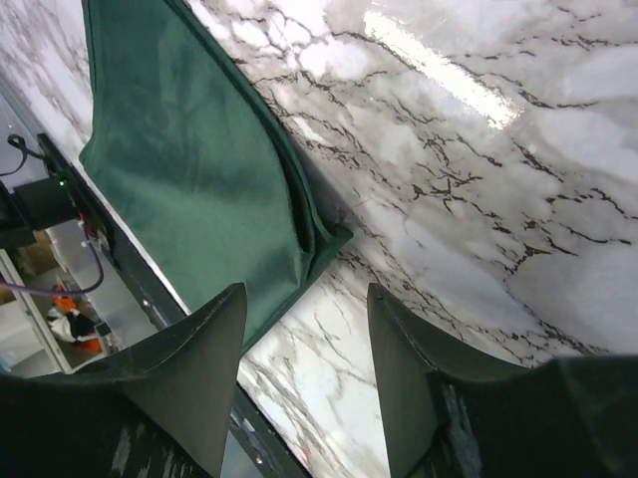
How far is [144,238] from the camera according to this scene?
0.358 m

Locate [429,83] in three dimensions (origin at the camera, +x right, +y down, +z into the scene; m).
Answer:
(0.033, -0.048, 0.119)

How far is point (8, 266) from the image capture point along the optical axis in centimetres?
212.5

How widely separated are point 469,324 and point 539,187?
0.061 meters

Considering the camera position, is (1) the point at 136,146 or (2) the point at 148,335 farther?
(2) the point at 148,335

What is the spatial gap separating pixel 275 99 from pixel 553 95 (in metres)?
0.111

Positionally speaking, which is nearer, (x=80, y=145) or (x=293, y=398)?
(x=293, y=398)

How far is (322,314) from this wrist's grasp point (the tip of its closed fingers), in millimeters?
74

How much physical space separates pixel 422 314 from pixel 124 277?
1.646 feet

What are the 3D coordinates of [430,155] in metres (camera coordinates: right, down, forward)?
(0.036, -0.028, 0.130)

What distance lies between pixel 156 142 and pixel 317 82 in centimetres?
17.0

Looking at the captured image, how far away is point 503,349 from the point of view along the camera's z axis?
0.465 ft

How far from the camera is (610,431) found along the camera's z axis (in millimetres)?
30

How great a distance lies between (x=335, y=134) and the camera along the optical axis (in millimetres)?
156

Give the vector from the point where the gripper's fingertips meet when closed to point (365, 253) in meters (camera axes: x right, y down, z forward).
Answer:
(0.025, -0.014, 0.024)

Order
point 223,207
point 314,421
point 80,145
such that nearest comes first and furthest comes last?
point 223,207 → point 314,421 → point 80,145

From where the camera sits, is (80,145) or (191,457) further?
(80,145)

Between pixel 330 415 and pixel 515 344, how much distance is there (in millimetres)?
169

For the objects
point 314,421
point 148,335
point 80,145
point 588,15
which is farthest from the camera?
point 148,335

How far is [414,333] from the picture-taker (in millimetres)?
94

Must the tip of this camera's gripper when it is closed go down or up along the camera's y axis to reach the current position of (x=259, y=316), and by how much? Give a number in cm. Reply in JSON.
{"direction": "down", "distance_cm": 2.9}

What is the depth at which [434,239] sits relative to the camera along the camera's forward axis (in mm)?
143

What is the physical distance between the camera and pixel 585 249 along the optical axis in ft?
0.353

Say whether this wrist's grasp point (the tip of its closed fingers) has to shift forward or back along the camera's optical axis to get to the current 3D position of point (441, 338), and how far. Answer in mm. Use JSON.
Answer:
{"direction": "back", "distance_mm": 57}

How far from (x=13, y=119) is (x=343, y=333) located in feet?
2.351

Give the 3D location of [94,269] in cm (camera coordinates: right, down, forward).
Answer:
(-41.1, 5.1, 70.1)

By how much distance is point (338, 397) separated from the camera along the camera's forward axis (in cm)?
24.9
